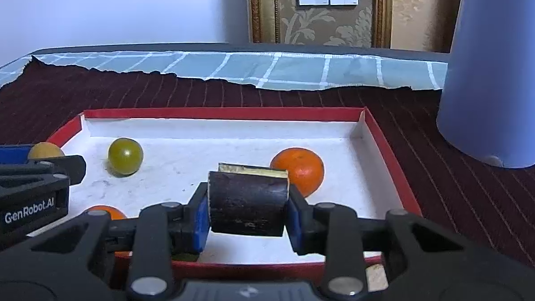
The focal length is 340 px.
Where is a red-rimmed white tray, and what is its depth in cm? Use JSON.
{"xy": [389, 156], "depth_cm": 25.2}
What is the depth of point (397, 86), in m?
0.455
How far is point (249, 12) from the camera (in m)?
0.866
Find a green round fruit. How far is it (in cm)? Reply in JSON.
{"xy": [125, 156], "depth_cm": 28.3}
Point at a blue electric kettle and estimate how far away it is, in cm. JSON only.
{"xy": [515, 48], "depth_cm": 23.0}
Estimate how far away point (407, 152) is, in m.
0.302
